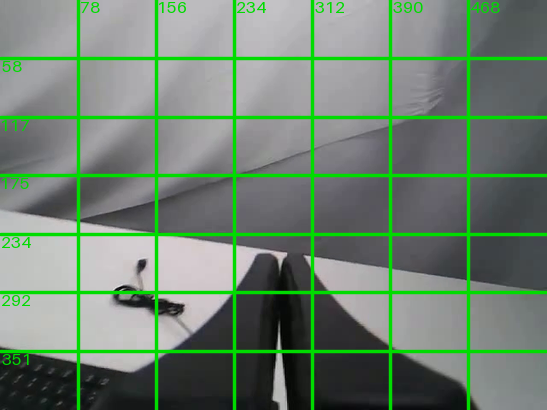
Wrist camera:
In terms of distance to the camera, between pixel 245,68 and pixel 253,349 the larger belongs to pixel 245,68.
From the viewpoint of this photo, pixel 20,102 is 1.041m away.
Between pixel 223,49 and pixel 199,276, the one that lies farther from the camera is pixel 223,49.
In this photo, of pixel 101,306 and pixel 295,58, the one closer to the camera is pixel 101,306.
